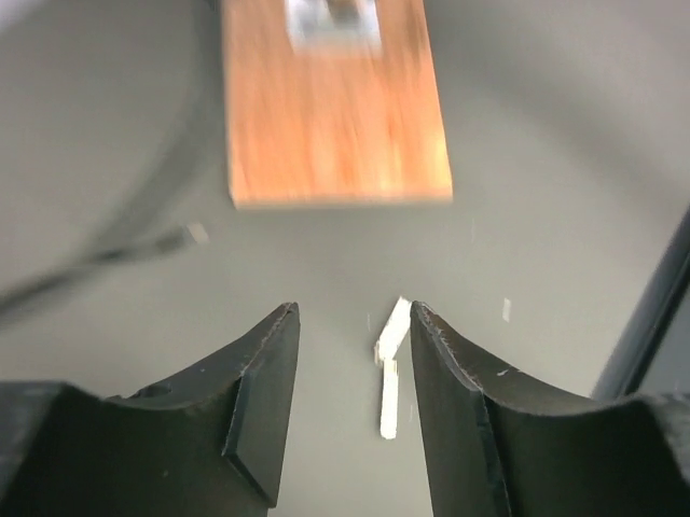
Please identify which of point <392, 223> and point <122, 311> is nearest the camera. point <122, 311>
Estimate the distance from the camera to point <226, 325>. 15.2 inches
which of point <402, 424> and point <452, 480> does the camera see from farther away point <402, 424>
What depth would a depth sensor at the camera report for point <340, 283>? 16.1 inches
please estimate depth for point <445, 88> 18.7 inches
Let me check the distance from point <452, 480> to point <226, 325>. 13.0 inches
